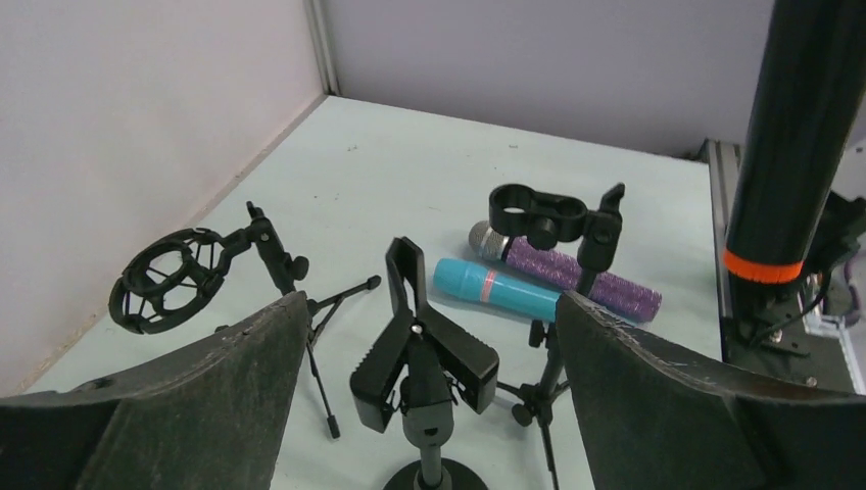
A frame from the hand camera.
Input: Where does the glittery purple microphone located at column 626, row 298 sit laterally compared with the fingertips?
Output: Right 22.1 cm
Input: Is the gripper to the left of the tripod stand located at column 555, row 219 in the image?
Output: Yep
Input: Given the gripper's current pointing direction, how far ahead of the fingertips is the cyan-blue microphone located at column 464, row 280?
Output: Roughly 22.1 cm
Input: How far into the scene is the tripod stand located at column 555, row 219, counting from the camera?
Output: Roughly 24.9 cm
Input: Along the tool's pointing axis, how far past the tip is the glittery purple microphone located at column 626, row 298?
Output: Roughly 19.6 cm
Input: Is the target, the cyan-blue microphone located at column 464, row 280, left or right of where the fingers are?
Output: Right
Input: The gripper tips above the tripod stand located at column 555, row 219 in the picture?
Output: Nope
